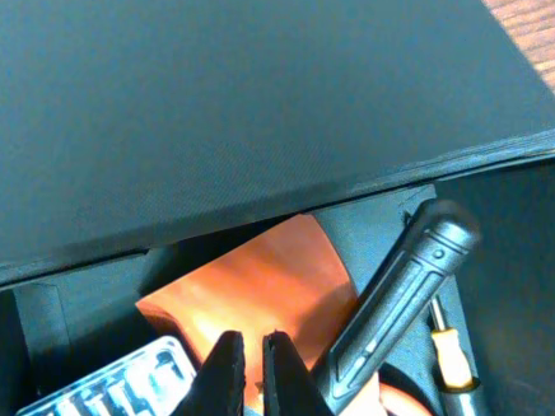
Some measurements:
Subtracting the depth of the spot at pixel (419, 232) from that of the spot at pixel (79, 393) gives 4 centimeters.
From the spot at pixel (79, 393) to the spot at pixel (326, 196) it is 12 centimeters.
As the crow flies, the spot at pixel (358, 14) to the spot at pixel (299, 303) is 9 centimeters.
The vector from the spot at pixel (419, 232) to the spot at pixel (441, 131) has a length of 3 centimeters.
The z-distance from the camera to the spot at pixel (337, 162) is 11 centimeters.
